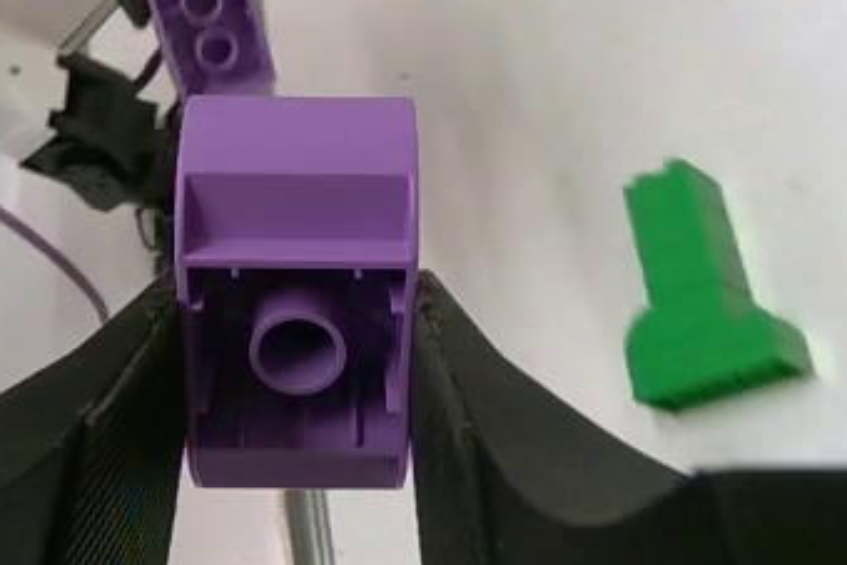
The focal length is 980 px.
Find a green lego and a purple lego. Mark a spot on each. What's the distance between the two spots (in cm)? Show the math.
Green lego: at (706, 342), depth ≈ 38.9 cm
Purple lego: at (297, 187), depth ≈ 12.6 cm
Offset in the image plane ≈ 16.3 cm
Depth offset = 38.9 − 12.6 = 26.3 cm
Distance = √(offset in the image plane² + depth offset²) = √(16.3² + 26.3²) = 30.9 cm
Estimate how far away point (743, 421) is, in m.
0.398
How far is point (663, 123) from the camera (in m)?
0.476
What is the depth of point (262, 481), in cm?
14.3
